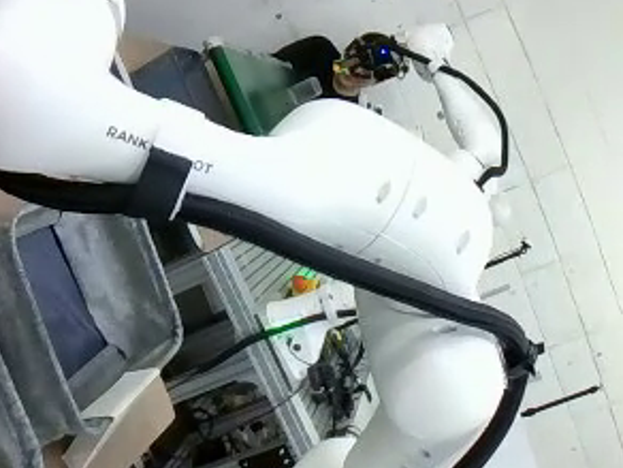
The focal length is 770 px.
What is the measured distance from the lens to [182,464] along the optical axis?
2.253m

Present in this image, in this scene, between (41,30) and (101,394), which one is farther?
(101,394)

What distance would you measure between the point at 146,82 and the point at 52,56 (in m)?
1.450

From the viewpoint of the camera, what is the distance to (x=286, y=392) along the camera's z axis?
6.033ft

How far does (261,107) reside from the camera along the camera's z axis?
83.46 inches

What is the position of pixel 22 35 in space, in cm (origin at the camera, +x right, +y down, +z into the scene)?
(-15.5, -11.1, 39.3)

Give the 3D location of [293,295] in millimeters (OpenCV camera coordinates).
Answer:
(-51, 175, 2202)

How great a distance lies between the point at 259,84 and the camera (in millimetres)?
2196

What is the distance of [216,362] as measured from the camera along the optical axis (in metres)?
2.065

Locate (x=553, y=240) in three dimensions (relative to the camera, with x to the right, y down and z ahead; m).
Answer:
(0.955, 0.012, 2.960)

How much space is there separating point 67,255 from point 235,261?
3.555 feet

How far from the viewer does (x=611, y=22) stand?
2.784m

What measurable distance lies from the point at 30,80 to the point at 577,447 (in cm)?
313.0

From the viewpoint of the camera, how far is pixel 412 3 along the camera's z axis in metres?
2.941

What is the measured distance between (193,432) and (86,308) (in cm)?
148.1

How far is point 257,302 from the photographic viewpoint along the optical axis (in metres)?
2.011

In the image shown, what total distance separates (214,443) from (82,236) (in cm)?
150.4

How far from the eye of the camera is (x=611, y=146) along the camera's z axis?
2.860m

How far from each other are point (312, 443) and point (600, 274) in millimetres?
1610
